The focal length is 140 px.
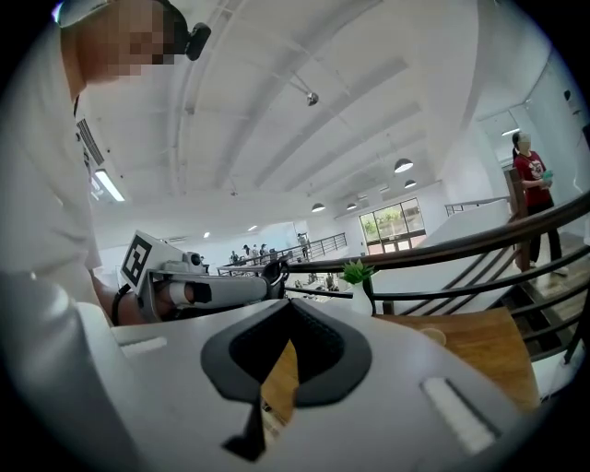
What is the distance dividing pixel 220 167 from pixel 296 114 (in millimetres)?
2446

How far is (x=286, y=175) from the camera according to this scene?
494.6 cm

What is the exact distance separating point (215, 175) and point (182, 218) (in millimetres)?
1893

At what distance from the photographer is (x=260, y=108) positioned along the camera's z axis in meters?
2.088

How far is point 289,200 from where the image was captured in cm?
623.5

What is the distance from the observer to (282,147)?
141.84 inches

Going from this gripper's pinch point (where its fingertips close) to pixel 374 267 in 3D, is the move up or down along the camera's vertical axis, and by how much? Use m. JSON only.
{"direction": "down", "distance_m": 0.144}

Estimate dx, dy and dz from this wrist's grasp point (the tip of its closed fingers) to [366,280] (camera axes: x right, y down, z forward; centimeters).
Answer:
(43.6, 23.5, 61.1)

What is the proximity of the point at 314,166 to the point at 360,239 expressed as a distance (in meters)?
4.696

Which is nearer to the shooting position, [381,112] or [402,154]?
[381,112]

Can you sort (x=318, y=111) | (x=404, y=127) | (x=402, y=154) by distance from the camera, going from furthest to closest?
1. (x=402, y=154)
2. (x=404, y=127)
3. (x=318, y=111)

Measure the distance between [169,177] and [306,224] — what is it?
5.590 m

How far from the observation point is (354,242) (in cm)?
708.1

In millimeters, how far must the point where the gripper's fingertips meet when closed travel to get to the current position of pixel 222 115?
3211

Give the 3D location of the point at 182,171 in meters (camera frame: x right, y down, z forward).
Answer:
(-2.644, -1.437, 2.723)

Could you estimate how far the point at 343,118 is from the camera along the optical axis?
2.768 metres

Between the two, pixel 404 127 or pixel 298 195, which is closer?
pixel 404 127

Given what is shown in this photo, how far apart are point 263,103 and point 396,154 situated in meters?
4.944

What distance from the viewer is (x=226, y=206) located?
4873 mm

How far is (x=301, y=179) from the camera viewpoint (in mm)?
5259

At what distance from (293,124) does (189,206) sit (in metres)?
4.123

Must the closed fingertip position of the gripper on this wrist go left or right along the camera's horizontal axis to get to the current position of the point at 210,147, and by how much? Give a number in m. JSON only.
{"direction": "left", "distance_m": 1.861}

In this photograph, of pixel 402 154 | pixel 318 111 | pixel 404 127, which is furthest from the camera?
pixel 402 154

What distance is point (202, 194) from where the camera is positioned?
4353 mm

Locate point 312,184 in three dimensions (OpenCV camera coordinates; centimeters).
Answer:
(92.9, -196.8, 583.2)

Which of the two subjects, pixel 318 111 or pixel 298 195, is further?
pixel 298 195

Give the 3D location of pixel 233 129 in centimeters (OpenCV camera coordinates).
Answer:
(-122.1, -213.7, 246.0)
